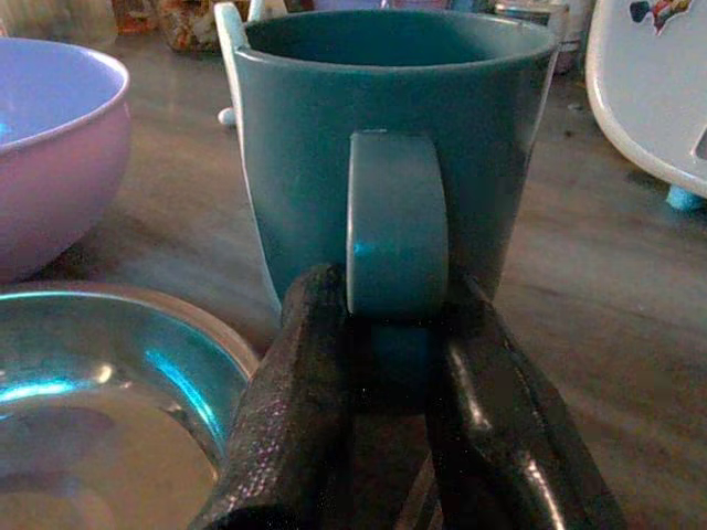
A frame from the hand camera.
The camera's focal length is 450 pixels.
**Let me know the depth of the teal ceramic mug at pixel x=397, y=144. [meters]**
0.082 m

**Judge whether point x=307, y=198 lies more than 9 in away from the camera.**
nope

